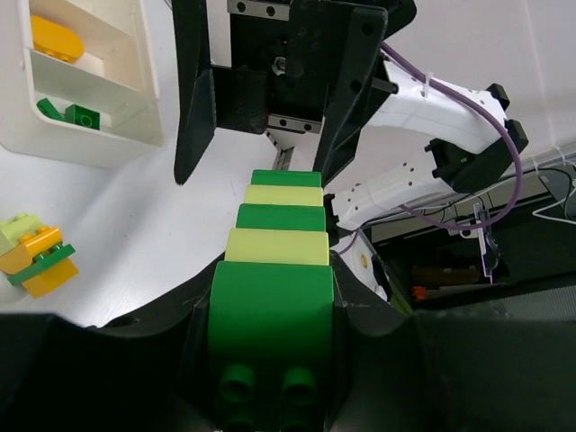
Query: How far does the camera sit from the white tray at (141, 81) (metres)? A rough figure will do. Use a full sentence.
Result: From where the picture was taken, the white tray at (141, 81) is about 0.44 m away.
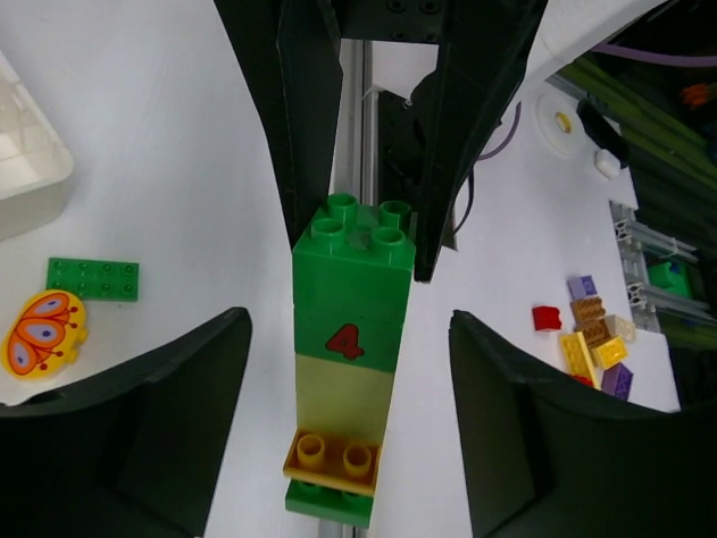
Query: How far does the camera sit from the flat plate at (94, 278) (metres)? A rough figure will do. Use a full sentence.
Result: From where the picture was taken, the flat plate at (94, 278) is about 0.35 m away.
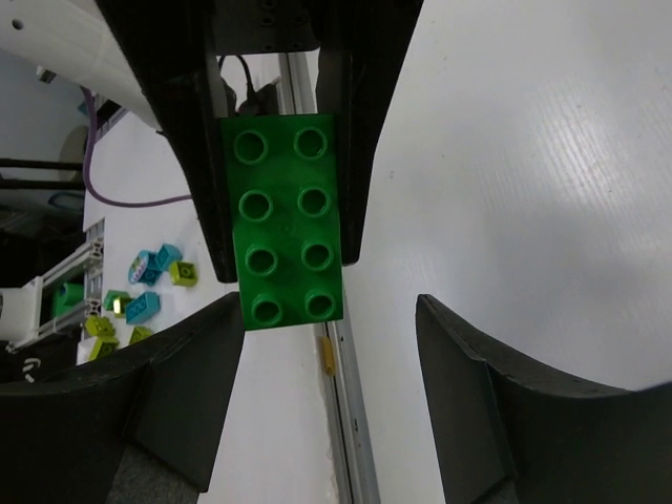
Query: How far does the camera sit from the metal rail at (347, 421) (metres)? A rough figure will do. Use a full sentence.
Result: From where the picture was taken, the metal rail at (347, 421) is about 0.41 m away.
